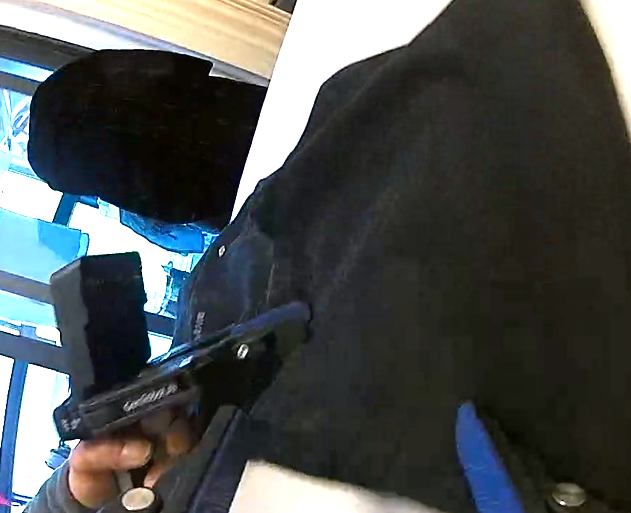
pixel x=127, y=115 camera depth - 1.158 m
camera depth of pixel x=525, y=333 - 0.107 m
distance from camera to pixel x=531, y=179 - 0.117 m
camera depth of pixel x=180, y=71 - 1.259 m
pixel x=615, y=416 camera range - 0.079 m
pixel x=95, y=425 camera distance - 0.207 m
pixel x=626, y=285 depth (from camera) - 0.087 m
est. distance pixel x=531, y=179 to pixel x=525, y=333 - 0.045 m
